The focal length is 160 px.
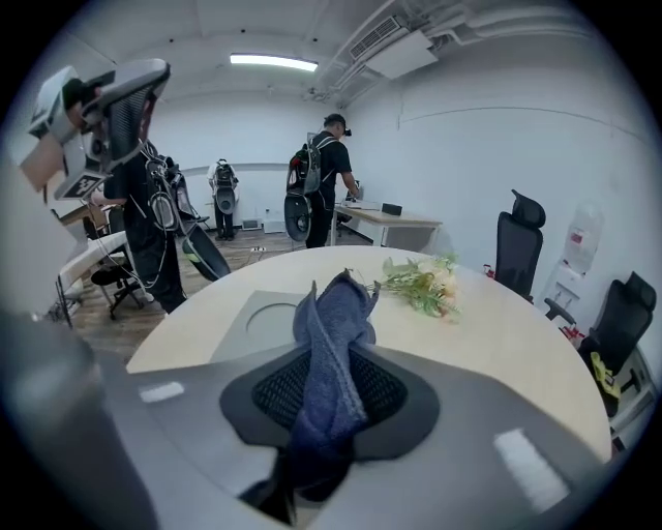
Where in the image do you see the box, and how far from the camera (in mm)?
(259,322), 189 mm

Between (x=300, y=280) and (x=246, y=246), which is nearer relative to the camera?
(x=300, y=280)

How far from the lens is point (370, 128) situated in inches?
93.20

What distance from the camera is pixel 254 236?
2934 millimetres

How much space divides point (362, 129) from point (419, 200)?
2072 mm

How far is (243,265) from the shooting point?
1.927 meters

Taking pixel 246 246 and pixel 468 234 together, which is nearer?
pixel 468 234

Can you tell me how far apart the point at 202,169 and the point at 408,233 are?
4033 millimetres

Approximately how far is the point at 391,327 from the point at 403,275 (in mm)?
110

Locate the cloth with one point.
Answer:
[331,331]

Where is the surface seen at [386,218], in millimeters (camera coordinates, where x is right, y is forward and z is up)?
(478, 1291, 403)

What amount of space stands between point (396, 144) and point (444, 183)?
1.087m

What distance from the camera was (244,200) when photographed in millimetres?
3023

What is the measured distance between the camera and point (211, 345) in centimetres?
19.3

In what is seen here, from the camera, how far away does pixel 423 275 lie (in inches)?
10.83

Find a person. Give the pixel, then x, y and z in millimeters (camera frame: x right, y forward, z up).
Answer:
(328, 176), at (-27, 1287, 793)

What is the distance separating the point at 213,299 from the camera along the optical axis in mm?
283

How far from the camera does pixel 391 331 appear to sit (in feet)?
0.809

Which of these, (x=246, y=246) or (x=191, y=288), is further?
(x=246, y=246)

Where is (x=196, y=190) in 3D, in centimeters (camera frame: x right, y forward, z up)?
(-283.3, 247.5, 155.3)
